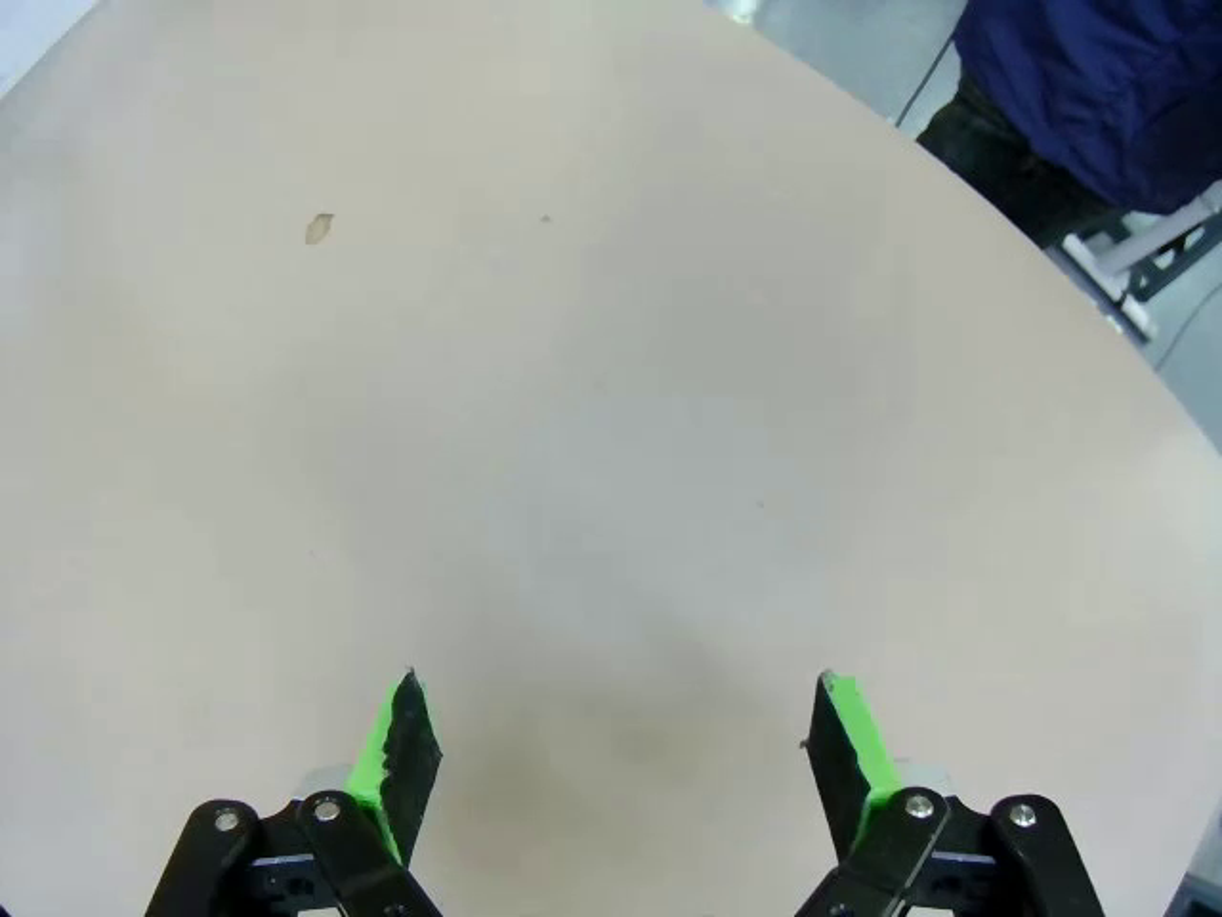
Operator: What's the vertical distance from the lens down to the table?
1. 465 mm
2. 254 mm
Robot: 2
